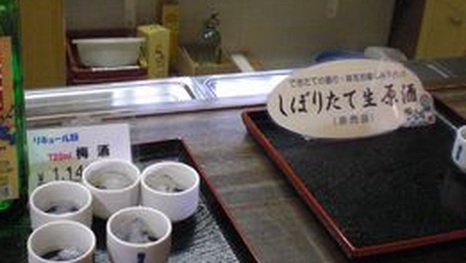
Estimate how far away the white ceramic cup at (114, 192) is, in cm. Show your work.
Endpoints: (106, 158), (106, 219)
True size ≈ 5.8 cm
Size in the image = 219 − 158 = 61 px
Focal length ≈ 680 px
Depth = focal length × true size ÷ size in the image = 680 × 5.8 ÷ 61 = 64.7 cm
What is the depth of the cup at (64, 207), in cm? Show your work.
Endpoints: (28, 205), (92, 205)
True size ≈ 5.7 cm
Size in the image = 92 − 28 = 64 px
Depth = focal length × true size ÷ size in the image = 680 × 5.7 ÷ 64 = 60.6 cm
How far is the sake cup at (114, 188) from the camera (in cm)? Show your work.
Endpoints: (106, 158), (106, 219)
True size ≈ 5.8 cm
Size in the image = 219 − 158 = 61 px
Depth = focal length × true size ÷ size in the image = 680 × 5.8 ÷ 61 = 64.7 cm
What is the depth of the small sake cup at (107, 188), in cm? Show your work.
Endpoints: (106, 158), (106, 219)
True size ≈ 5.8 cm
Size in the image = 219 − 158 = 61 px
Depth = focal length × true size ÷ size in the image = 680 × 5.8 ÷ 61 = 64.7 cm
